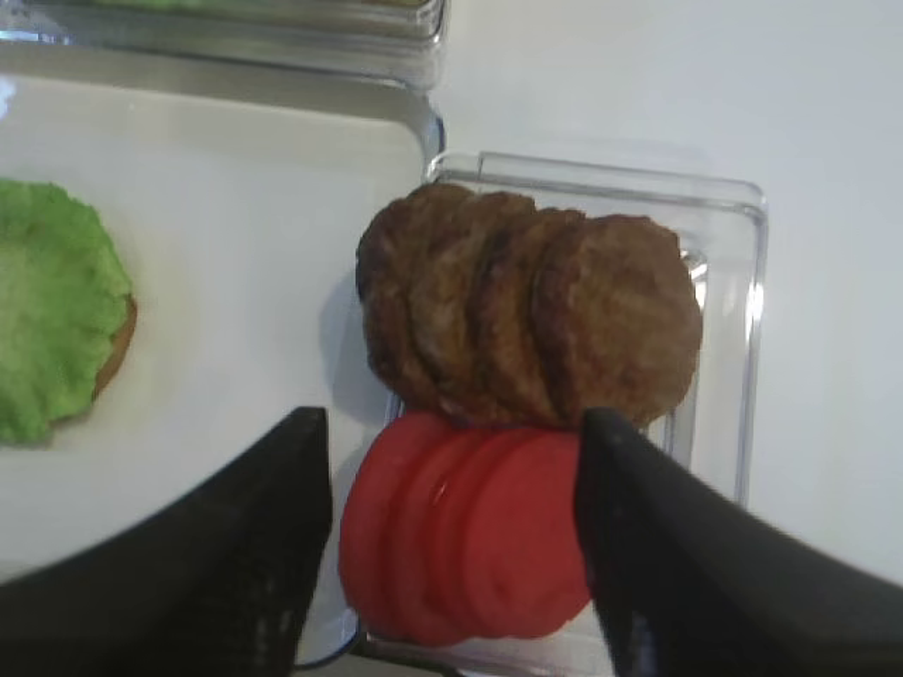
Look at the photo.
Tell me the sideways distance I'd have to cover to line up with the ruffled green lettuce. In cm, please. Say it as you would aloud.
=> Left seventeen centimetres
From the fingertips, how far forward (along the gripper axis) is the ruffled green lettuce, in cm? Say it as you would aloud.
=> Eighteen centimetres
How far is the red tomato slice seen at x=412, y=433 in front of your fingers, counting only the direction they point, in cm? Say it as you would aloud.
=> Twelve centimetres
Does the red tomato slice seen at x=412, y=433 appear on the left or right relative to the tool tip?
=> Left
